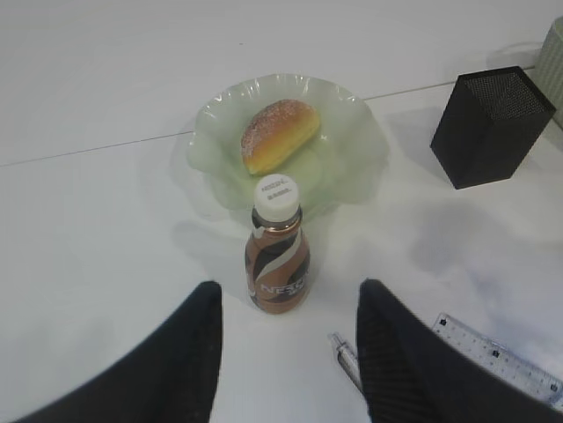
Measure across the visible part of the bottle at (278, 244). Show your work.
Real size ≈ 4.9 cm
Edges: (246, 244), (307, 244)
Size in pixels = 307 − 246 = 61 px
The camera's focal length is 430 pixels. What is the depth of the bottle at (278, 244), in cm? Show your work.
Depth = focal length × real size / size in pixels = 430 × 4.9 / 61 = 34.5 cm
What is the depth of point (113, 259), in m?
0.450
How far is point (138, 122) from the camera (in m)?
0.567
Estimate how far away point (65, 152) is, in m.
0.535
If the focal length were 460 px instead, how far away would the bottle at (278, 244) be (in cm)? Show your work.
Depth = focal length × real size / size in pixels = 460 × 4.9 / 61 = 37.0 cm
